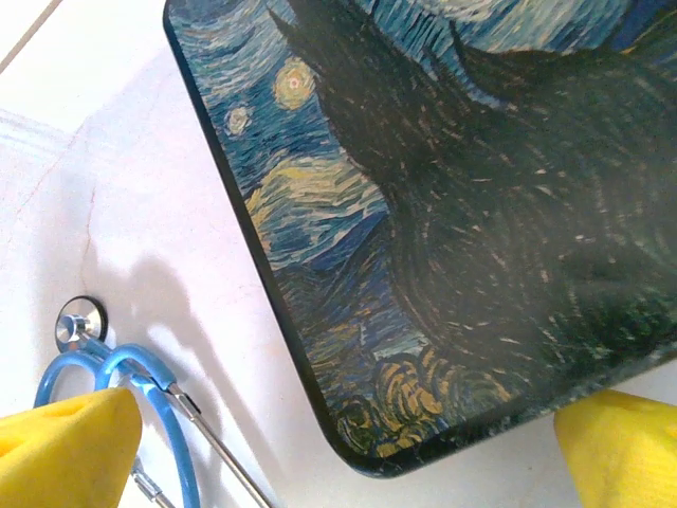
(1) how far is the dark blue painted box at [476, 212] away from the gripper tips
[centimetres] Digits only.
Solution: 5.2
(2) How far apart are the fingertips and the blue stethoscope at [78, 323] (centimetres)? Digits only.
Solution: 26.3
